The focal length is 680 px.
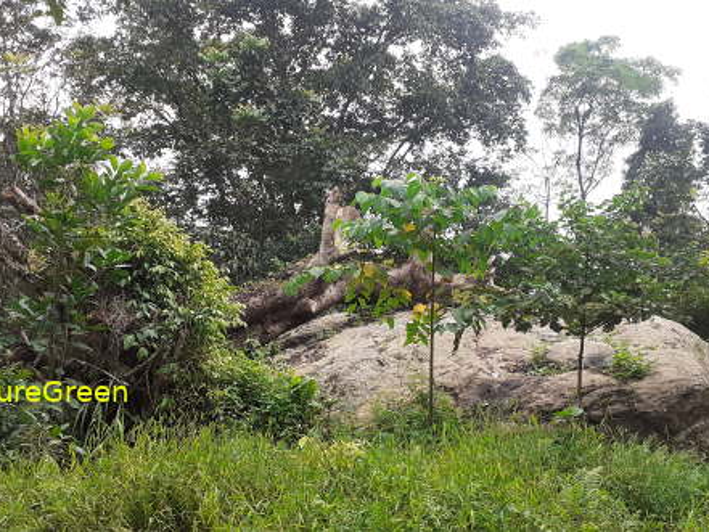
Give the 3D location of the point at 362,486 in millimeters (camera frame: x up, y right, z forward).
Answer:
(-1136, 44, 3508)

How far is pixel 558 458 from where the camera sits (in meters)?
4.18

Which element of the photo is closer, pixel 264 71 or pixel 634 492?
pixel 634 492

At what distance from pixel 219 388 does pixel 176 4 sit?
902 centimetres

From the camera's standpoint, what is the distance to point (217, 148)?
11830mm

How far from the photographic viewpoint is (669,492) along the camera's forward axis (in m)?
3.69

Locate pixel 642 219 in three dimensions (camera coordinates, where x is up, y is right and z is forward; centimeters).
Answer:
(109, 676, 1551)

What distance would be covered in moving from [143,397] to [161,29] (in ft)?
28.3

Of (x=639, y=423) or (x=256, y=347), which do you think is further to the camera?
(x=256, y=347)

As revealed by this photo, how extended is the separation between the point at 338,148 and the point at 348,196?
0.97 m

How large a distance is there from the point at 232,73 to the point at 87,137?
796 cm

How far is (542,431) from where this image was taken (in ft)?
15.4

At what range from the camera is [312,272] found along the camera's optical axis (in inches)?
187

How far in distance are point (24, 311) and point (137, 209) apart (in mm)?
1341

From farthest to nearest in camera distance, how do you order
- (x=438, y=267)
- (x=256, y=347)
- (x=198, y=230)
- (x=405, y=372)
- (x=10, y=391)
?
(x=198, y=230) > (x=256, y=347) > (x=405, y=372) > (x=438, y=267) > (x=10, y=391)

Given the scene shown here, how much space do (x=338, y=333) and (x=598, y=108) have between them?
581 inches

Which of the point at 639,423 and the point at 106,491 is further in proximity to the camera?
the point at 639,423

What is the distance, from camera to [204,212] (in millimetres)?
12785

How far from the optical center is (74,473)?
3661 millimetres

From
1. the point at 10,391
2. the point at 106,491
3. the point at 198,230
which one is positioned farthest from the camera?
the point at 198,230

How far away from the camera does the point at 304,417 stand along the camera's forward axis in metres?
5.56

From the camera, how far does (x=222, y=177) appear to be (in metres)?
12.5

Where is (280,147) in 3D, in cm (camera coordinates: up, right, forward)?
(207, -127, 1192)
